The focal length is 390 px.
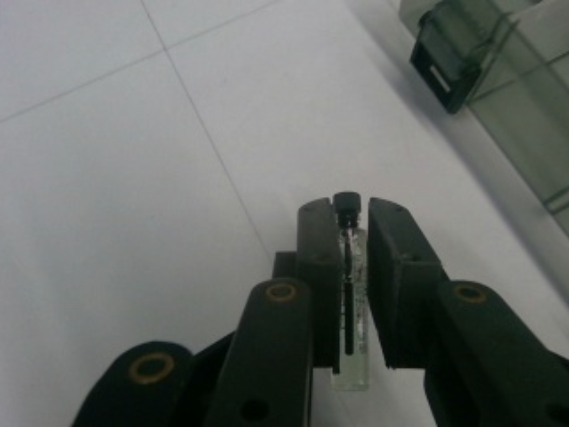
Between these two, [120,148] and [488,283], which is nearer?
[488,283]

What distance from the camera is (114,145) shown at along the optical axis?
150 mm

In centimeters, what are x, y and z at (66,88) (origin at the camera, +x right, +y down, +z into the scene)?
(-8.7, -5.0, 16.1)

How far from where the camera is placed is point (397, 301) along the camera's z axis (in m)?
0.072

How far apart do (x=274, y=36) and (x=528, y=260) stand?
12.8 cm

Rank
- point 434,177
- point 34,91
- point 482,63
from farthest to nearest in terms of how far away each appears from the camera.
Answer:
point 34,91, point 434,177, point 482,63

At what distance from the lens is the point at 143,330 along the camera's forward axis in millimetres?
128

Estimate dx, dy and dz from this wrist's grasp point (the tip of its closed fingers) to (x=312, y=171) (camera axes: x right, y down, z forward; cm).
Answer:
(-0.7, -2.1, 2.7)

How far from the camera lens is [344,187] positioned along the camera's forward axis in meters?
0.136

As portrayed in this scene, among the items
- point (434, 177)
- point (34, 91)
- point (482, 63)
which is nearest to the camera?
point (482, 63)

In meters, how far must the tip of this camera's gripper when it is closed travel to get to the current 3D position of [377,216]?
0.023

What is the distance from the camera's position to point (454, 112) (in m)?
0.134

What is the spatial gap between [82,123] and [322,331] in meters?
0.129

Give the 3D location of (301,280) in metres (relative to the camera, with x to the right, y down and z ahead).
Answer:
(0.004, 0.013, 0.077)

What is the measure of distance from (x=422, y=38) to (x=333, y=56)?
3.8 centimetres

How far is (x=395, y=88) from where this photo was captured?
0.478ft

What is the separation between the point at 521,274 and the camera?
12.0 centimetres

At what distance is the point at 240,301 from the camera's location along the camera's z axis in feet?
0.418

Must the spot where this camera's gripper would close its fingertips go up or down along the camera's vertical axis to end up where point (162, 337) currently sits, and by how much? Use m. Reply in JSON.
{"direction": "down", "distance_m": 0.033}

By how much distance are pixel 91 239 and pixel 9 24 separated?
10.9 centimetres

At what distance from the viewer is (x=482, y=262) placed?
0.122 metres

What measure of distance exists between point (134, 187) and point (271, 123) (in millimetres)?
55

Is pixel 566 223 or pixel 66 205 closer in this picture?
pixel 566 223

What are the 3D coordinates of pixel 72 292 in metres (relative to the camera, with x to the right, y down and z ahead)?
(-0.071, 0.026, 0.134)

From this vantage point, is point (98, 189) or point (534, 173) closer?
point (534, 173)

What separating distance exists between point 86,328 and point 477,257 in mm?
130

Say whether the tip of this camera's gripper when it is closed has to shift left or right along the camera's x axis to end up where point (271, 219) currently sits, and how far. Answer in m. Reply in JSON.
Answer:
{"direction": "left", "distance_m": 0.022}
